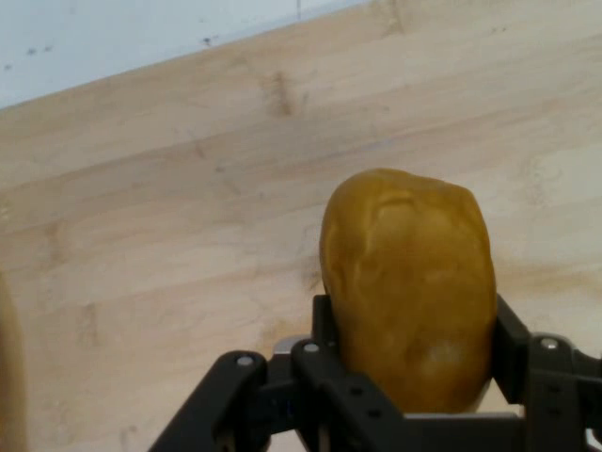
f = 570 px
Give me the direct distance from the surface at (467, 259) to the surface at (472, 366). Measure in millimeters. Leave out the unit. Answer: 28
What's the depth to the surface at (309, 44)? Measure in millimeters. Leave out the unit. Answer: 284
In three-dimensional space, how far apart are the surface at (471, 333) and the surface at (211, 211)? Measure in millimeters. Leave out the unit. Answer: 174
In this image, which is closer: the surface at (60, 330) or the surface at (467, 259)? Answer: surface at (467, 259)
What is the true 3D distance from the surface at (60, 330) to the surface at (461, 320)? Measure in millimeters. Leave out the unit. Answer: 237
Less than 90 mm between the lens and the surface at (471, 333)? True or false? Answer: false
